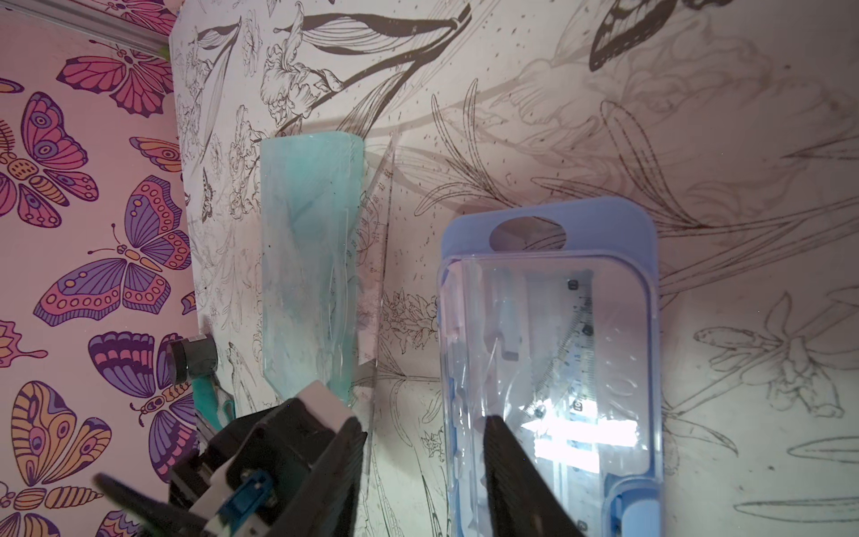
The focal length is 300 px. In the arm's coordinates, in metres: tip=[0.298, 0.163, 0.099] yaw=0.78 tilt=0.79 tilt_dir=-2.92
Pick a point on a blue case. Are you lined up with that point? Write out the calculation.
Blue case: pixel (550, 317)
Spot straight below the gripper: (523, 360)
Error right in the picture ≈ 0.013 m
Error up in the picture ≈ 0.023 m
Picture right, in the arm's axes = (cos(yaw), sin(yaw)) = (cos(0.78), sin(0.78)) = (0.711, 0.703)
Picture up, in the arm's axes = (-sin(yaw), cos(yaw)) = (-0.703, 0.711)
Move = error right * picture right + error up * picture up = 0.013 * (0.711, 0.703) + 0.023 * (-0.703, 0.711) = (-0.007, 0.025) m
Target = tip + move = (0.298, 0.163) + (-0.007, 0.025) = (0.291, 0.188) m
Distance to move = sqrt((-0.007)^2 + 0.025^2) = 0.026 m
Lined up (within 0.02 m)? 0.026 >= 0.02, so no
